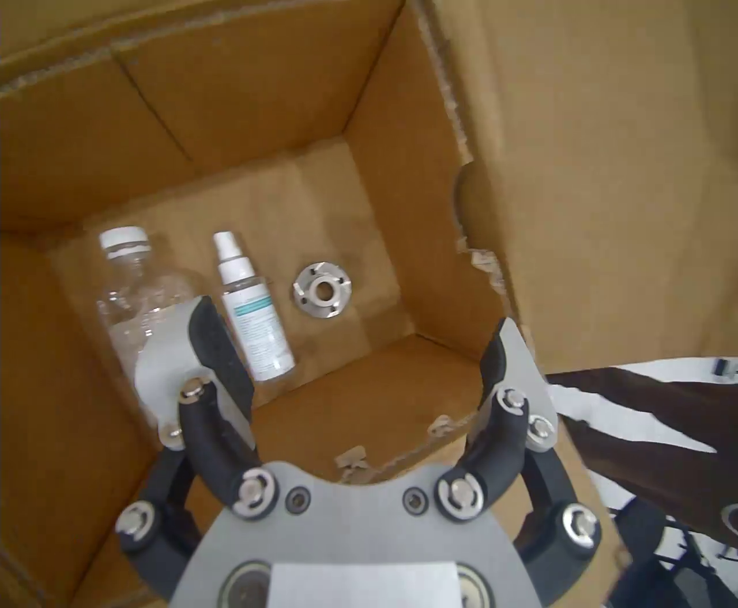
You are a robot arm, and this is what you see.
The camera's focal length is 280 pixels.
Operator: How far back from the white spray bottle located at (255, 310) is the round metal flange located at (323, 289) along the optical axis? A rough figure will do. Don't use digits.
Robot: Four centimetres
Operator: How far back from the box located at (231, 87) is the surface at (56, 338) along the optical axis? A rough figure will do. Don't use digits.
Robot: Four centimetres
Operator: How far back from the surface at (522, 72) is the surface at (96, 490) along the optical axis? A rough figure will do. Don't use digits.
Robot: Four centimetres
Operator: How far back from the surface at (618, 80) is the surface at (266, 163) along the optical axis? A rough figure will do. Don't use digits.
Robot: Fifteen centimetres
